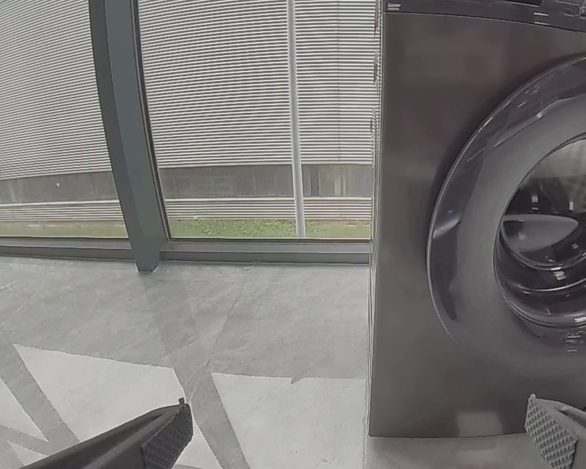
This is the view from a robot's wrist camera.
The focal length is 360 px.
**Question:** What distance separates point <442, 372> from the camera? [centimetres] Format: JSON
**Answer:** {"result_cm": 51.3}

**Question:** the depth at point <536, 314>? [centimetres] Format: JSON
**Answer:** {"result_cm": 45.3}

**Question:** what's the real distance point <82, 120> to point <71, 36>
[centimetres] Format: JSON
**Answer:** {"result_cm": 30.8}

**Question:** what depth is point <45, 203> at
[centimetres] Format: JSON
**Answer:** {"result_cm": 144.8}

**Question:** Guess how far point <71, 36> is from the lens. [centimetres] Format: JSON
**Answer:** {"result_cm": 109.0}

